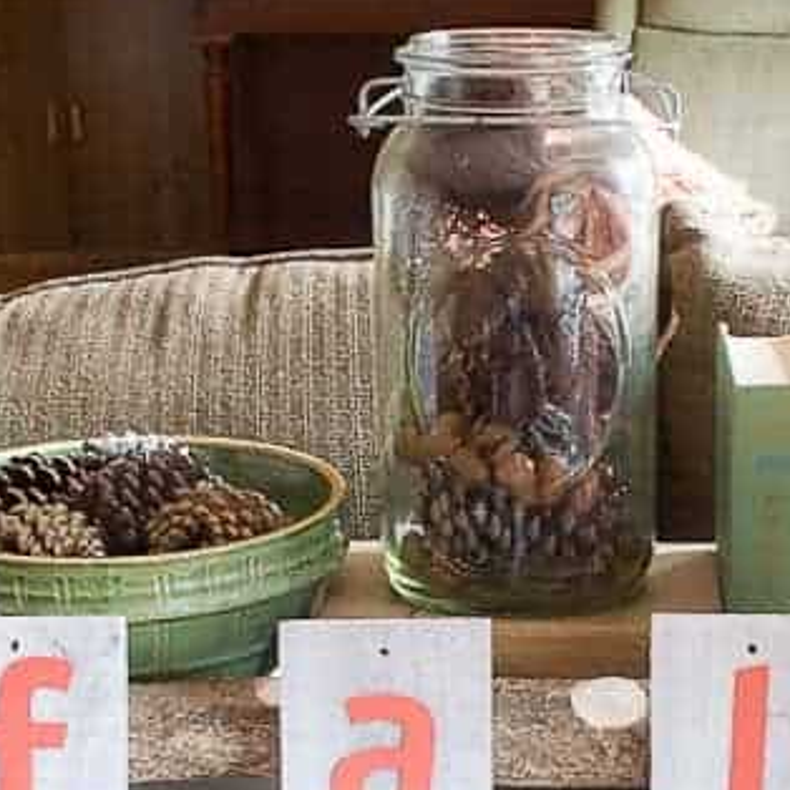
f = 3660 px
Measured end to end, the large glass jar near (514,320) is approximately 0.35 m.
The width across the large glass jar near (514,320) works out to 0.17 m.
Measured in 3D, the distance from the green ceramic bowl near (144,587) to the wooden driftwood log near (539,745) is 0.25 m.
